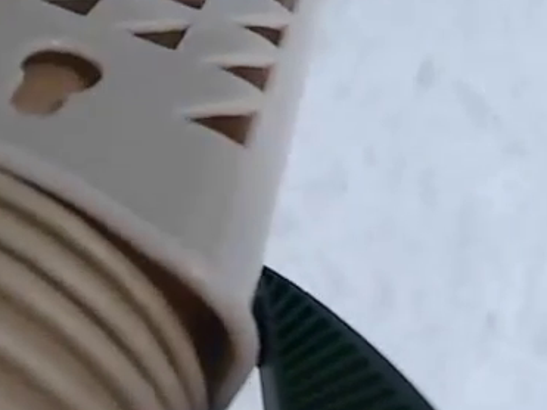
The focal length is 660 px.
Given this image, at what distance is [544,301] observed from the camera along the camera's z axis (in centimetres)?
27.7

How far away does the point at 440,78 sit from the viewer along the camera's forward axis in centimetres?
25.2

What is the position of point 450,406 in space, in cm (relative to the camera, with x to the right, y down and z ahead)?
(7.2, 8.2, 28.3)

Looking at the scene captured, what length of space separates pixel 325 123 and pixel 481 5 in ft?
0.23

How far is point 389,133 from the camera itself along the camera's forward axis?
255 millimetres

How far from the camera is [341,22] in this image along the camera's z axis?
0.798 ft

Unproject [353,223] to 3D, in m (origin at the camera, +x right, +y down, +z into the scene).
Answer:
(0.031, 0.007, 0.263)

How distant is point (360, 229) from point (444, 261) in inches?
1.44

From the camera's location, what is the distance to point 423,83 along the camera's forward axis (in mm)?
252

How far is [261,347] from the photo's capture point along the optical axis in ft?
0.36

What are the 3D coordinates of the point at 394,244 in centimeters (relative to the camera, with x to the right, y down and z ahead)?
(4.8, 1.5, 26.6)

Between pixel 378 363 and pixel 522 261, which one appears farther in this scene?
pixel 522 261

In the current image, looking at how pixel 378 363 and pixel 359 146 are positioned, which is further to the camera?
pixel 359 146

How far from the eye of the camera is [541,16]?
0.822ft

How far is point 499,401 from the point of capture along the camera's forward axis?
285 millimetres

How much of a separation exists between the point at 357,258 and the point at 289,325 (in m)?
0.16

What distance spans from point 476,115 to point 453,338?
3.56 inches

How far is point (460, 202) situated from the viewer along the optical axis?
26.5 centimetres

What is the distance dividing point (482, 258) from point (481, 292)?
1.4cm

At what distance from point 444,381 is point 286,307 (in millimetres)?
185
